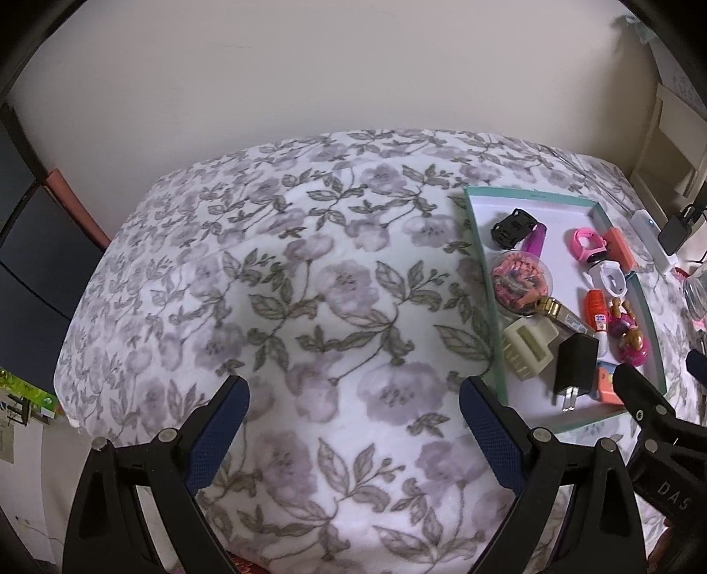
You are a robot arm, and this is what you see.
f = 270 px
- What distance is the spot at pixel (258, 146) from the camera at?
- approximately 547 mm
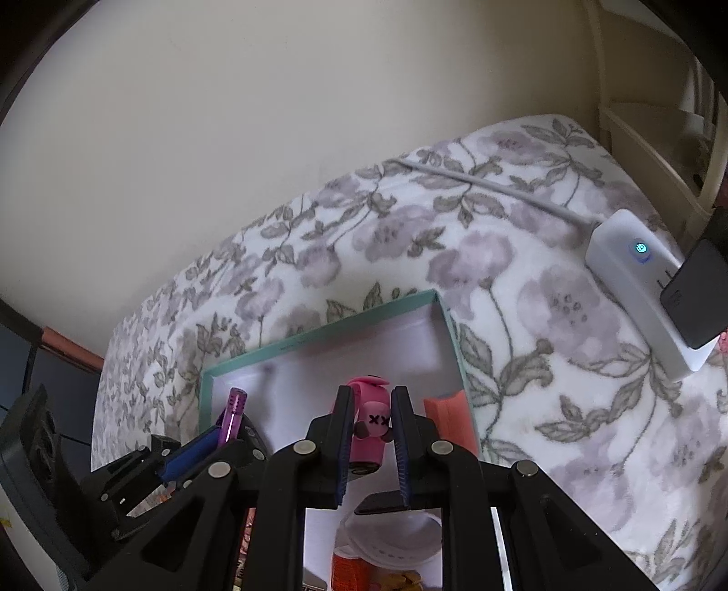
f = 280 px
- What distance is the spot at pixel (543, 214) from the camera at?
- approximately 182 mm
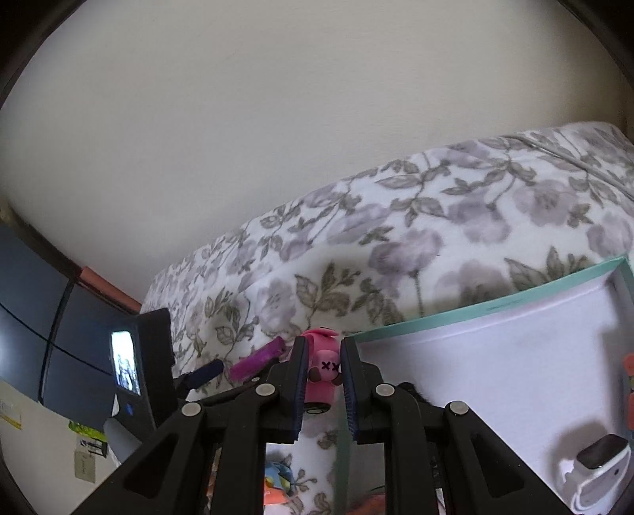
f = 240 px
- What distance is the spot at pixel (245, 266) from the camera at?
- approximately 369 mm
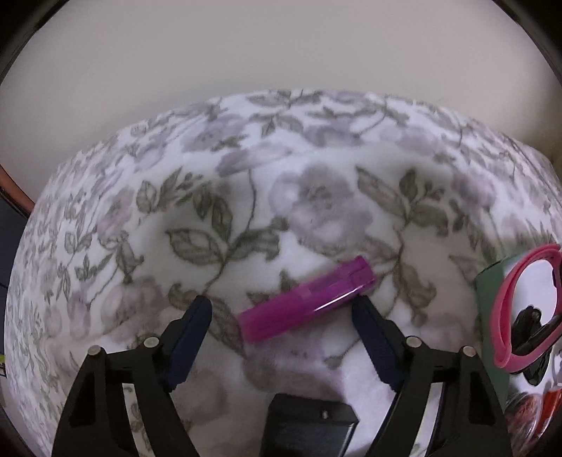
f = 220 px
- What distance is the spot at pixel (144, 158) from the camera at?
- approximately 213 mm
